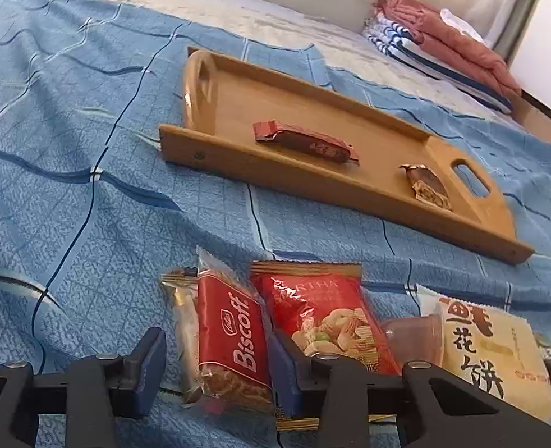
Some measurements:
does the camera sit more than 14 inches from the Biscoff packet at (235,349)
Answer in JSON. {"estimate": false}
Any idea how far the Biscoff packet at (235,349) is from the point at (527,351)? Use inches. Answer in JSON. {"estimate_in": 7.0}
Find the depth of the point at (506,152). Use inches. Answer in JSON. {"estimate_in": 31.6}
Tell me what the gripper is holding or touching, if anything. It doesn't appear to be holding anything, though a red Biscoff packet lies between its fingers.
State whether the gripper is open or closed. Open
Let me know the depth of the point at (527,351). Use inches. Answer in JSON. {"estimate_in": 8.3}
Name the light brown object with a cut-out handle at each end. A serving tray
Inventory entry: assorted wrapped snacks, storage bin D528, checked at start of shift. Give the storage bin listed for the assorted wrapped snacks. The assorted wrapped snacks are listed in storage bin D528.
